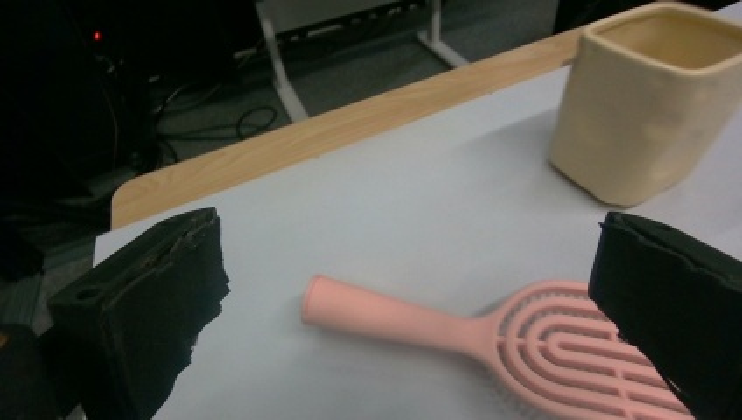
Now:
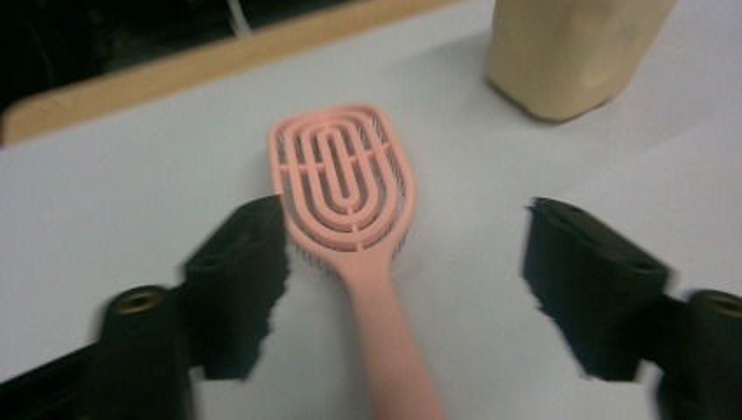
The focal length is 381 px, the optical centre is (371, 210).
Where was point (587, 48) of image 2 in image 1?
[657, 149]
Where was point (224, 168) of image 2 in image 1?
[315, 251]
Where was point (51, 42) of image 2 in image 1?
[116, 104]
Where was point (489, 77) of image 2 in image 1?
[553, 163]
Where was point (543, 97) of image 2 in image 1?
[611, 186]
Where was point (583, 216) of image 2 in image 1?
on the gripper
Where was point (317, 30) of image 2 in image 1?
[380, 111]
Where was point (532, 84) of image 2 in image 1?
[600, 175]
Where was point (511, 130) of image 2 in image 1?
[580, 215]
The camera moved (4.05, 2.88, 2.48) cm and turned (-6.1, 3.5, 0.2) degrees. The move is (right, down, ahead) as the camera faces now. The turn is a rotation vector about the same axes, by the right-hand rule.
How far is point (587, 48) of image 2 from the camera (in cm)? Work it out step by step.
Same point in image 1: (657, 149)
Lens distortion: small
Corrected for the turn = (657, 149) rotated by (6.1, -3.5, -0.2) degrees = (628, 109)
Parallax in y = 109 - 48 = 61 px
Pixels from centre = 109 - 210 = -101 px
Depth = (focal length · move down - pixels from centre · move ahead) / parallax = (381 · 2.88 - (-101) · 2.48) / 61 = (1097.28 - (-250.48)) / 61 = 1347.76 / 61 = 22.1 cm
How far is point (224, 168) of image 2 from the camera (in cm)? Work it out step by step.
Same point in image 1: (315, 251)
Lens distortion: small
Corrected for the turn = (315, 251) rotated by (6.1, -3.5, -0.2) degrees = (291, 211)
Parallax in x = 291 - 224 = 67 px
Pixels from centre = 291 - 371 = -80 px
Depth = (focal length · move right - pixels from centre · move ahead) / parallax = (381 · 4.05 - (-80) · 2.48) / 67 = (1543.05 - (-198.4)) / 67 = 1741.45 / 67 = 26.0 cm
